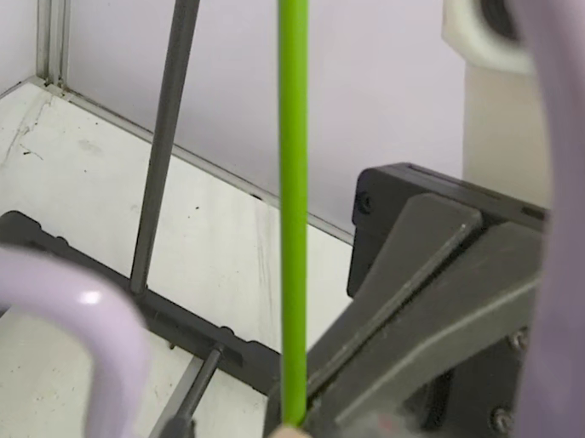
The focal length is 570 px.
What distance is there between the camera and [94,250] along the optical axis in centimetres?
60.0

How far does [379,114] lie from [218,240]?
0.235 metres

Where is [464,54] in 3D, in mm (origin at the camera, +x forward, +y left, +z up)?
(147, -44, 41)

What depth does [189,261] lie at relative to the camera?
62.8 centimetres

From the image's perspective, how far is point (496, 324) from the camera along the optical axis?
0.451 ft

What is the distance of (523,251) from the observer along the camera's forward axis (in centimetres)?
14.6

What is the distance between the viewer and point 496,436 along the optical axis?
0.508 feet

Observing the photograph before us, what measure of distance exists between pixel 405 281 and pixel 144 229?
37.6cm

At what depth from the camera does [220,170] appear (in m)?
0.773

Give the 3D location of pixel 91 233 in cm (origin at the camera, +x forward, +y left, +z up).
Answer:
(61.2, 21.8, -1.2)

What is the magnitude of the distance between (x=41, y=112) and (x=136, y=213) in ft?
0.656

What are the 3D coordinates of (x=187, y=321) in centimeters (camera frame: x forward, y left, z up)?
(54.8, 10.0, -8.5)

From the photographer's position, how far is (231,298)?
613mm

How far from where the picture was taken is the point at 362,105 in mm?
682

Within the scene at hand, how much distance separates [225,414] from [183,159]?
32.1 cm

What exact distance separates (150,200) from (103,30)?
1.260ft

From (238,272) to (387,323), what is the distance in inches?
19.98

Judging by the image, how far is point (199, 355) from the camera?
0.554 metres
